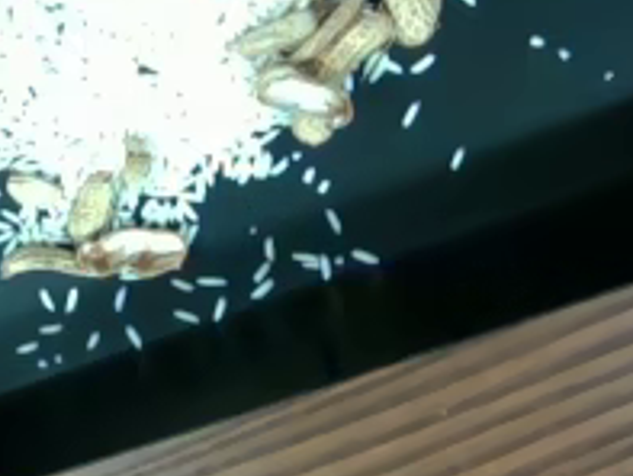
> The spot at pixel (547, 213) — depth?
Roughly 27 cm from the viewpoint.
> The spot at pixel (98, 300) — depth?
Roughly 27 cm from the viewpoint.
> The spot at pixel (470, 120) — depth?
Roughly 26 cm from the viewpoint.
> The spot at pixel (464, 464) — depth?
Roughly 29 cm from the viewpoint.
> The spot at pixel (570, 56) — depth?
Roughly 26 cm from the viewpoint.
